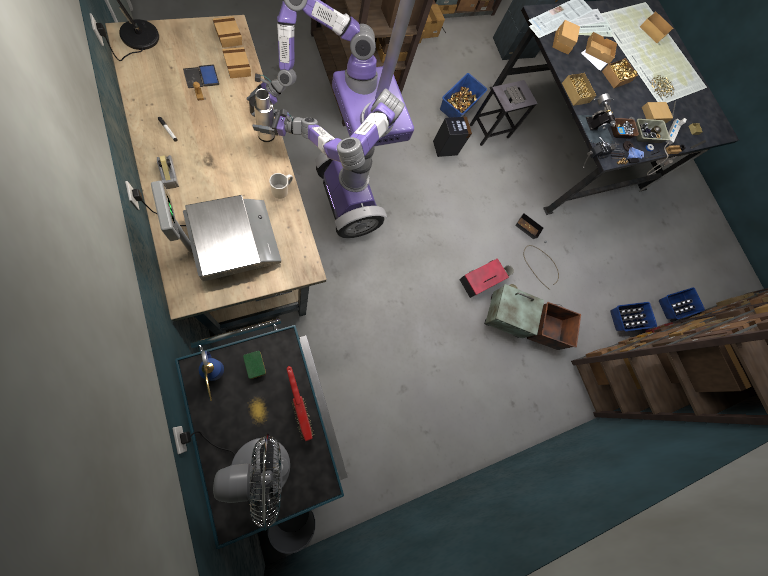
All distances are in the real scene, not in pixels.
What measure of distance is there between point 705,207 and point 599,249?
1.316m

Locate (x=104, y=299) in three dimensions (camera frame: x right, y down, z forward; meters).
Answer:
(-0.715, 0.029, 1.017)

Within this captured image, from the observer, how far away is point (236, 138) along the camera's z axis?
1.875 metres

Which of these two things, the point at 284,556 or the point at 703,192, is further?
the point at 703,192

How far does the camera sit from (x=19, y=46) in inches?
36.60

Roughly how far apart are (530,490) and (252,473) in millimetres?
1436

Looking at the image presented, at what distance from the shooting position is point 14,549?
514 millimetres

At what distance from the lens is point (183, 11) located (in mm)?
3056

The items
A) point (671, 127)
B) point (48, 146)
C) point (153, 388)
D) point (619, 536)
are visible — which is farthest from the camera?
point (671, 127)

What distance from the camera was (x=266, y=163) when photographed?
1.872m

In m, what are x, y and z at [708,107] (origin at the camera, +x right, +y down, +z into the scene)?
(2.346, -1.305, 2.877)

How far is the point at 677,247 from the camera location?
3455mm

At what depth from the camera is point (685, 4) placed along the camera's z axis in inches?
139.20

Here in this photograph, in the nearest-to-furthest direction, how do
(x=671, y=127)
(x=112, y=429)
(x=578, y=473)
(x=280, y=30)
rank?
1. (x=112, y=429)
2. (x=280, y=30)
3. (x=578, y=473)
4. (x=671, y=127)

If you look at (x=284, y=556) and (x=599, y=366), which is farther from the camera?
(x=599, y=366)

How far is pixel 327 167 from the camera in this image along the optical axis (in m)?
2.735

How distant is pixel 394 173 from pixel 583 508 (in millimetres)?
2400

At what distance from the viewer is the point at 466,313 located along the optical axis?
2.863 m

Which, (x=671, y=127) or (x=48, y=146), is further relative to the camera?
(x=671, y=127)

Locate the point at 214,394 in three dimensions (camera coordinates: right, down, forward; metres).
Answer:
(-0.640, 0.402, 1.502)

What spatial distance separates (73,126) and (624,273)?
140.72 inches

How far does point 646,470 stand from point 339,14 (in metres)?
2.388

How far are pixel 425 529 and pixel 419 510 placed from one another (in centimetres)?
28.2
